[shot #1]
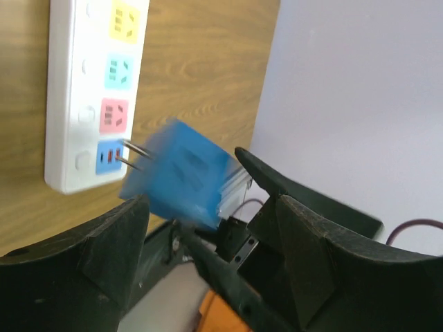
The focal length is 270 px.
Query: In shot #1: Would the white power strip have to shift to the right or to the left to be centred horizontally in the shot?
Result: right
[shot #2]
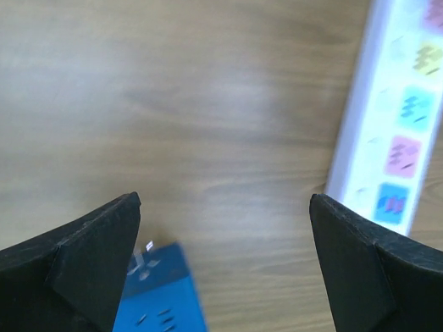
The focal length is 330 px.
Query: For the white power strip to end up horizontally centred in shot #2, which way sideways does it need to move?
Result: left
